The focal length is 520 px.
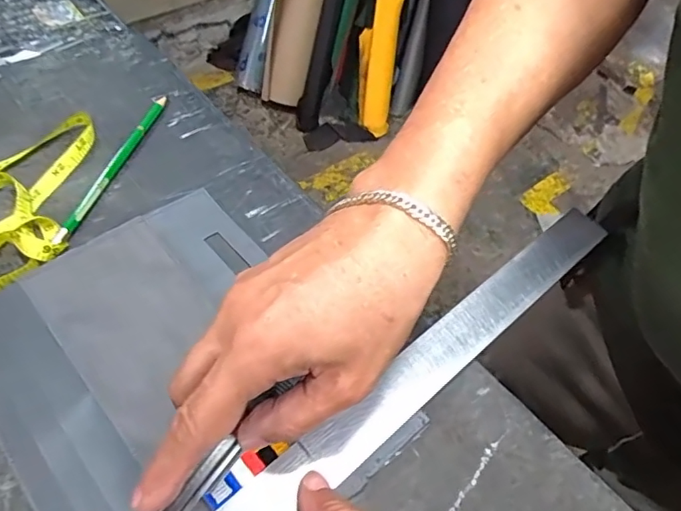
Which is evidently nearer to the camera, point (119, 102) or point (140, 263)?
point (140, 263)

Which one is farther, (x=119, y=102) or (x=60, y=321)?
(x=119, y=102)

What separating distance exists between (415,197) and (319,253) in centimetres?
4.9

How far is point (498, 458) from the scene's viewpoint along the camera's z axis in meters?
0.280

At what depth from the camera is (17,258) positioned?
33.6 centimetres

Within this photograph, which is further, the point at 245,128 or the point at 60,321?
the point at 245,128

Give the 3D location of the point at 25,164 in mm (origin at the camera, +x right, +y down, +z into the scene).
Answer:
(-231, -67, 384)

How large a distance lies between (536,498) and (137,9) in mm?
2076

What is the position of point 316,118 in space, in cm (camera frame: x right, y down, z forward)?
(-8.3, -48.0, 182.7)

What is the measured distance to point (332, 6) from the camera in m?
1.669

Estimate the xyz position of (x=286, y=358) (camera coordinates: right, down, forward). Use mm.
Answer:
(-22, 41, 209)

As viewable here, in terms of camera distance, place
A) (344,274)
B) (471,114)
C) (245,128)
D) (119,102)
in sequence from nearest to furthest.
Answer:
(344,274) < (471,114) < (119,102) < (245,128)

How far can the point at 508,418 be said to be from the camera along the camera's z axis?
0.964 feet

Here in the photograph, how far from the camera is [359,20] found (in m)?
1.727

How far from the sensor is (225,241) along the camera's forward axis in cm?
35.3

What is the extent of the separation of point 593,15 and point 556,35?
0.023 m

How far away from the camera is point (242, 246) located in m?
0.353

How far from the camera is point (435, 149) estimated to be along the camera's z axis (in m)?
0.236

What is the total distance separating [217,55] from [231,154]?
173.2 cm

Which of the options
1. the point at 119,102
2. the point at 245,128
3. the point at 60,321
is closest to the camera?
the point at 60,321

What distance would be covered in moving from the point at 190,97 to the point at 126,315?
208 mm

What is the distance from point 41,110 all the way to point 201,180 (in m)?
0.154

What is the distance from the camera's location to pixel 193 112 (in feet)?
1.409
